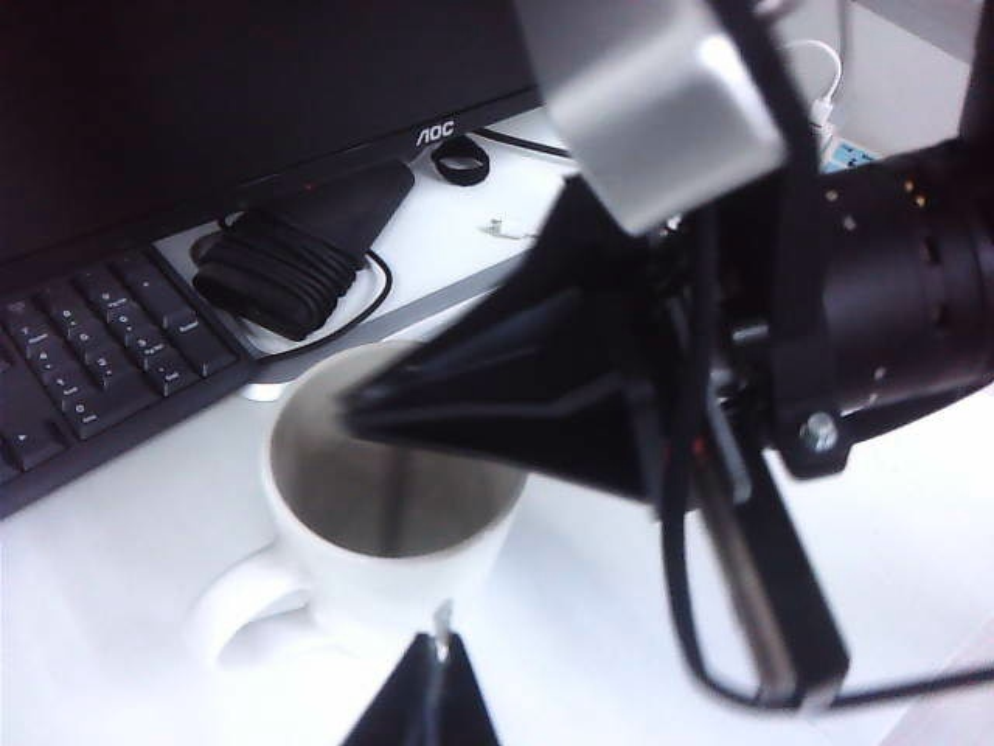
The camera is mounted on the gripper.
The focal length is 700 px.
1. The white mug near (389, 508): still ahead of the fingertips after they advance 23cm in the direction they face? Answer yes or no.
No
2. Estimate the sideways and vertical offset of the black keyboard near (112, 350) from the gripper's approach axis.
In the gripper's frame, pointing the fingers straight at the black keyboard near (112, 350) calls for a shift of 18.4cm left and 7.6cm down.
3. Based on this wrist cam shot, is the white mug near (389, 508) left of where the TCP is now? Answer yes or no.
Yes
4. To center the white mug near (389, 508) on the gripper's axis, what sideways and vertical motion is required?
The alignment correction needed for the white mug near (389, 508) in gripper coordinates is 4.0cm left and 10.3cm down.
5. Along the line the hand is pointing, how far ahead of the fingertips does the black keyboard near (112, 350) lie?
In the gripper's forward direction, the gap from the tips to the black keyboard near (112, 350) measures 23.7cm.
